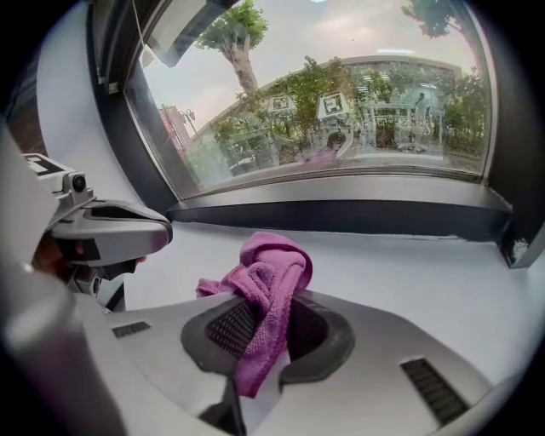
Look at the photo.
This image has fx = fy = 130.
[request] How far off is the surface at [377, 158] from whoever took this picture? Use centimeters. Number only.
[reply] 14.5
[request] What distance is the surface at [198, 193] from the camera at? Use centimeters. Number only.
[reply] 41.5
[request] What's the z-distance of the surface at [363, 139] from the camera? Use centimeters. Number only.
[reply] 14.2
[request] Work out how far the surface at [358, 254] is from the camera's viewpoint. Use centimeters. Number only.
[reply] 12.2
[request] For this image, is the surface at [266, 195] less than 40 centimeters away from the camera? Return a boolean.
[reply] True
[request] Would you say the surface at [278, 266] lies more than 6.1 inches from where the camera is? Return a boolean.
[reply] False
